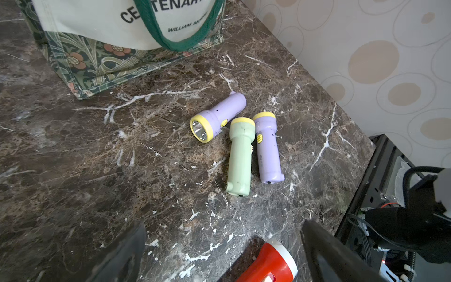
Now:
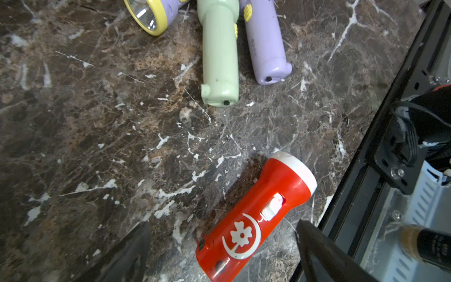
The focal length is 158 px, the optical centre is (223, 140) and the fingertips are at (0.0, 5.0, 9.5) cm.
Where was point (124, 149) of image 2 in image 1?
[168, 217]
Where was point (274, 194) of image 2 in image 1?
[268, 273]
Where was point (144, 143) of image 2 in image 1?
[182, 215]
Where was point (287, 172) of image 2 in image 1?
[278, 256]
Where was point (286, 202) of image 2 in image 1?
[276, 281]
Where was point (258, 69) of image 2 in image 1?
[263, 175]
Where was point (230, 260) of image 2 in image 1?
out of view
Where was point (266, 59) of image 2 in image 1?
[268, 171]
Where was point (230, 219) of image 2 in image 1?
out of view
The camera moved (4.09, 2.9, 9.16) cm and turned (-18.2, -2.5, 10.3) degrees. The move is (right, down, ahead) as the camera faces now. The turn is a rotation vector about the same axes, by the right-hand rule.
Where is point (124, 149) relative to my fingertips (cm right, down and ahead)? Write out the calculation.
Match in image 1: (168, 217)
Lens distortion: small
With the camera's turn undone = (168, 217) rotated by (18.2, 2.5, -10.3) degrees = (189, 168)
Parallax in x = 189 - 124 = 65 px
Pixels from centre = 189 - 223 = -34 px
Depth = (focal length * move right - pixels from centre * move ahead) / parallax = (158 * 4.09 - (-34) * 9.16) / 65 = (646.22 - (-311.44)) / 65 = 957.66 / 65 = 14.7 cm
Right of the camera = (x - centre x) * depth / focal length = (124 - 223) * 14.7 / 158 = -9.2 cm
Down from the camera = (y - centre y) * depth / focal length = (149 - 140) * 14.7 / 158 = 0.8 cm
Offset = (right, down, depth) - fingertips = (-9.2, 0.8, 14.7) - (0.0, 5.0, 9.5) = (-9.2, -4.2, 5.2) cm
Between the fingers? no
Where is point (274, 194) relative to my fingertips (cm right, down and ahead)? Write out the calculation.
Match in image 1: (268, 273)
Lens distortion: small
With the camera's turn undone = (268, 273) rotated by (18.2, 2.5, -10.3) degrees = (283, 196)
Parallax in x = 283 - 274 = 9 px, too small to triangulate
Depth ≈ 13.4 cm
Right of the camera ≈ 4.4 cm
Down from the camera ≈ 4.3 cm
Offset = (right, down, depth) - fingertips = (4.4, 4.3, 13.4) - (0.0, 5.0, 9.5) = (4.4, -0.7, 3.9) cm
Between the fingers? no
